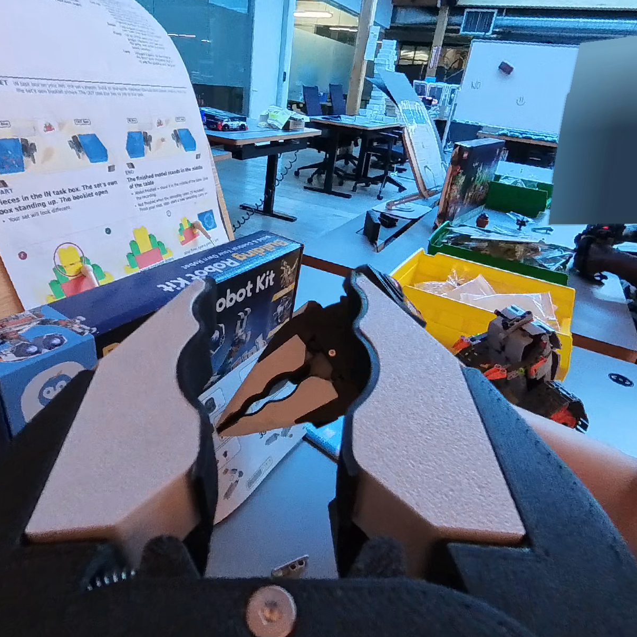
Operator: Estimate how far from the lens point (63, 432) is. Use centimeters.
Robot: 7.5 cm.
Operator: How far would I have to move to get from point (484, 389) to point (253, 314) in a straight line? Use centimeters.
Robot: 34.8 cm.
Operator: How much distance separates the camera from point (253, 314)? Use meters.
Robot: 0.423 m.
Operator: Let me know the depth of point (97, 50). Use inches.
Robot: 15.1 in.
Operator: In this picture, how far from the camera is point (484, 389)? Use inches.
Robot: 3.6 in.
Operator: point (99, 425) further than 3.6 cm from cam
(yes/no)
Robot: Yes.
